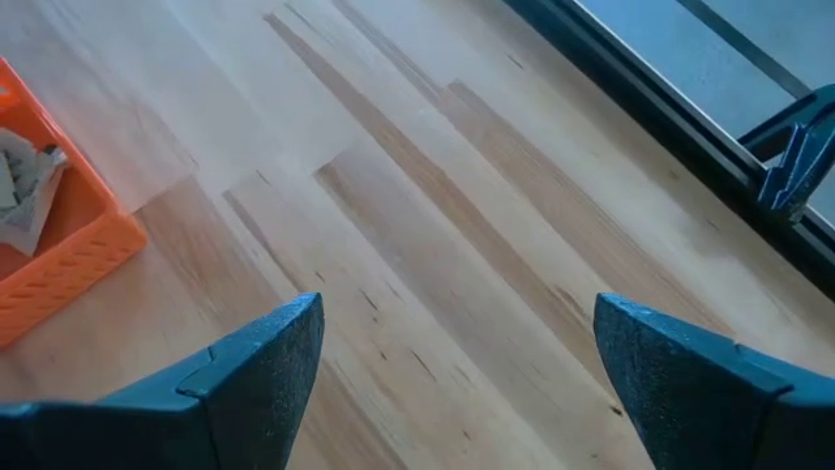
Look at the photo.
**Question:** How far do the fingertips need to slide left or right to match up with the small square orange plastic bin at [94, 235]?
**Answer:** left: 0.152 metres

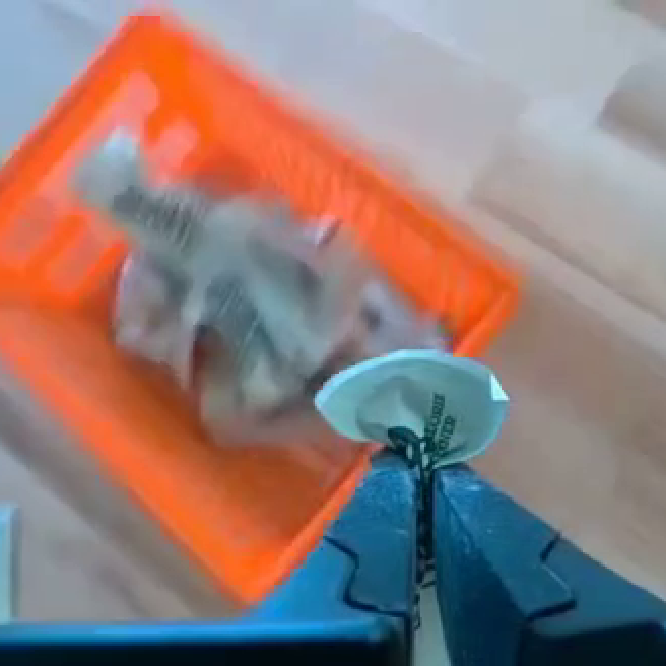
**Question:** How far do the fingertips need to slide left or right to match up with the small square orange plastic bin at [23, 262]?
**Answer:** left: 0.128 metres

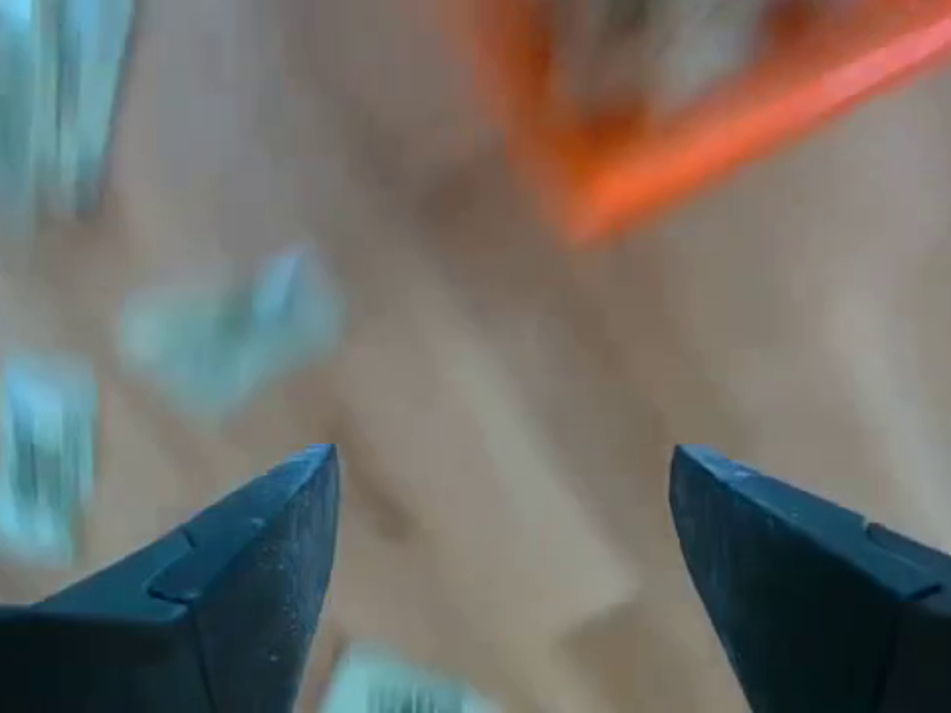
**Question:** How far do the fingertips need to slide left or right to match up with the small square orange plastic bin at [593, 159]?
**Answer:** right: 0.026 metres

